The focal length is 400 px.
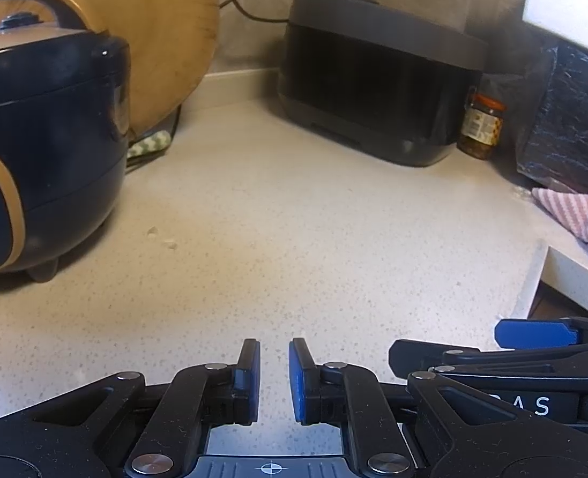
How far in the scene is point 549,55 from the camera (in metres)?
0.484

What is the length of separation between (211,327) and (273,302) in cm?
5.3

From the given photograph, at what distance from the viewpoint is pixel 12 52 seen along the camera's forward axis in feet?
0.548

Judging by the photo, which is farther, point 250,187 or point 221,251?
point 250,187

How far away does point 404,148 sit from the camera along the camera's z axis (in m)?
0.563

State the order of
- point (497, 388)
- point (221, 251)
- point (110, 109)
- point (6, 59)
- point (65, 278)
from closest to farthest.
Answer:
1. point (497, 388)
2. point (6, 59)
3. point (110, 109)
4. point (65, 278)
5. point (221, 251)

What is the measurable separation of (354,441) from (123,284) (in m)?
0.263

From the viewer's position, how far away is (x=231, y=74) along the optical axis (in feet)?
2.228

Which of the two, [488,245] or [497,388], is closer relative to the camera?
[497,388]

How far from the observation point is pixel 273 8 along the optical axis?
685 millimetres

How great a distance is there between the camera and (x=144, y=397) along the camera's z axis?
86 mm

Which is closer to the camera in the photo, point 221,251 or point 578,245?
point 221,251

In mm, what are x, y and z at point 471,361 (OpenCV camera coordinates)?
(70, 47, 140)

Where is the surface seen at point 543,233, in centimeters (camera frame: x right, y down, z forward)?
(35.4, -1.1, 48.7)

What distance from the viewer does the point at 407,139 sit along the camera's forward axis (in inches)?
21.86

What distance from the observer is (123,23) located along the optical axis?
39.2cm

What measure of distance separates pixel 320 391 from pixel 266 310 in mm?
194

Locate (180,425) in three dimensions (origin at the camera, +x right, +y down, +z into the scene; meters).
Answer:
(-0.022, 0.036, 0.070)

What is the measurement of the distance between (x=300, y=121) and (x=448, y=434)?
24.31 inches

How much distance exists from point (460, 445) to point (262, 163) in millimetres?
467

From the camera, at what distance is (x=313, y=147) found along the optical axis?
576 mm

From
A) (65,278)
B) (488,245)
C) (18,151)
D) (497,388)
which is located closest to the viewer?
(497,388)

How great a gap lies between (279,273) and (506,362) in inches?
8.70
